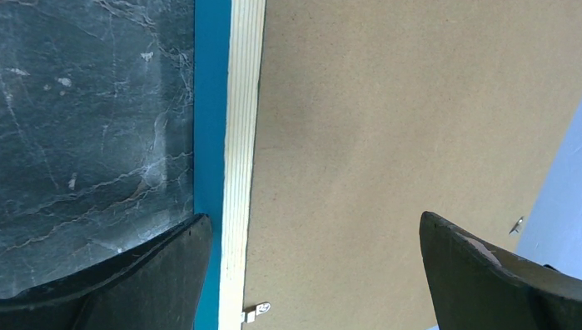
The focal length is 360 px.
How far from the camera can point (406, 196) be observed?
0.782ft

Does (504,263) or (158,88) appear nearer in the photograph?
(504,263)

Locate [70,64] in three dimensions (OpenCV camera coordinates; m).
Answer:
(-0.064, -0.029, 0.110)

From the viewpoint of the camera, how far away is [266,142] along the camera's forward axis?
15.5 cm

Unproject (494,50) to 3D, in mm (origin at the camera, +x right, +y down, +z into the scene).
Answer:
(135, -76, 229)

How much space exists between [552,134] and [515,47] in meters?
0.173

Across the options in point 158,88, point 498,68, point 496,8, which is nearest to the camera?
point 158,88

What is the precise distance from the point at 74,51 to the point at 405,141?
0.552ft

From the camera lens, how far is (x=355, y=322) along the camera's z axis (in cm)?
27.5

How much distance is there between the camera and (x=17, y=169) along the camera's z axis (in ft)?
0.359

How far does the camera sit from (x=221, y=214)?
0.151 m

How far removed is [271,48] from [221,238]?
8.0 cm

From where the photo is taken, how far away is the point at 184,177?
153 mm

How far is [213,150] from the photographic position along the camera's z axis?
143 mm

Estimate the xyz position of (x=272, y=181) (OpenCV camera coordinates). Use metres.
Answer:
(-0.008, 0.008, 0.166)

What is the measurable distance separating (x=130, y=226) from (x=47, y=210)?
0.098 ft

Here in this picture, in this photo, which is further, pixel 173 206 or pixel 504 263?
pixel 173 206

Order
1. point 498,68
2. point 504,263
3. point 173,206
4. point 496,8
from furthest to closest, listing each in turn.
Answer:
point 498,68 > point 496,8 > point 173,206 > point 504,263

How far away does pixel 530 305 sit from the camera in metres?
0.067

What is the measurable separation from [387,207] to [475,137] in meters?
0.095

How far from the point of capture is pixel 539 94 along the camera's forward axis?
296 mm

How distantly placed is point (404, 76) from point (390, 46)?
0.071 feet
